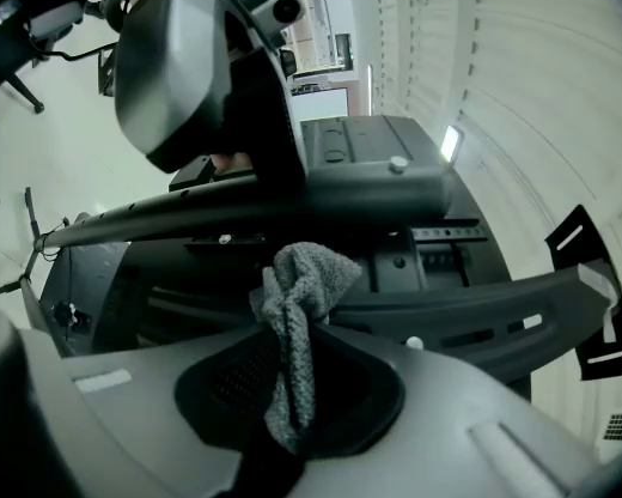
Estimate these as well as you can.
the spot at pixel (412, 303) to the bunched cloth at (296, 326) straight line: 0.082 m
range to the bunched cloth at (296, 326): 0.091 m
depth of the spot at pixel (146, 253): 0.233 m
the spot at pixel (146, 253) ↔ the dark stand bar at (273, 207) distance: 0.270 m
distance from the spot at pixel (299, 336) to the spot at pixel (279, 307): 0.022 m
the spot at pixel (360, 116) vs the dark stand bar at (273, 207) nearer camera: the dark stand bar at (273, 207)
